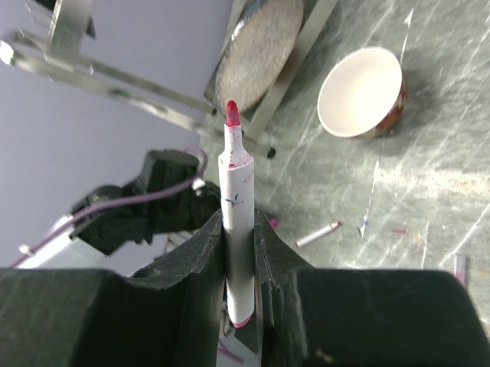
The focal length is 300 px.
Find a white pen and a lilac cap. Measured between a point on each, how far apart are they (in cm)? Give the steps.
White pen: pixel (235, 192), depth ≈ 11.1 cm
Lilac cap: pixel (459, 267), depth ≈ 31.2 cm
Difference in the image plane ≈ 24.1 cm
Depth difference = 31.2 − 11.1 = 20.1 cm
Total distance = √(difference in the image plane² + depth difference²) = √(24.1² + 20.1²) = 31.4 cm
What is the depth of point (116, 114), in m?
0.694
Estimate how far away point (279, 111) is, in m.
0.578
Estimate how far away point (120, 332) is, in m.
0.037
